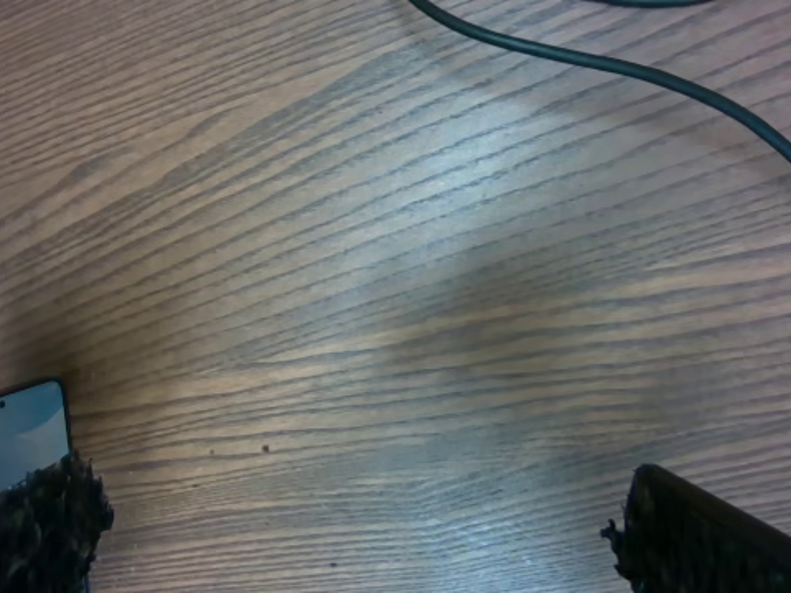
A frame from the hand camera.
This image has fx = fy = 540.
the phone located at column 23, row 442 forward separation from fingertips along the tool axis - 12 cm.
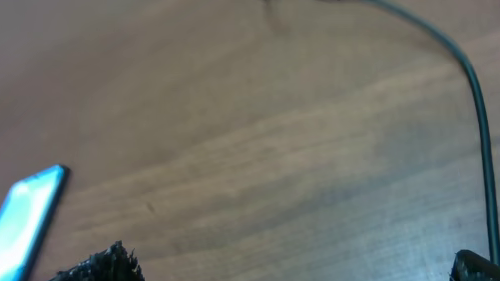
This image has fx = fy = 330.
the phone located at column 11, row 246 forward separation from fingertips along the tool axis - 15 cm.
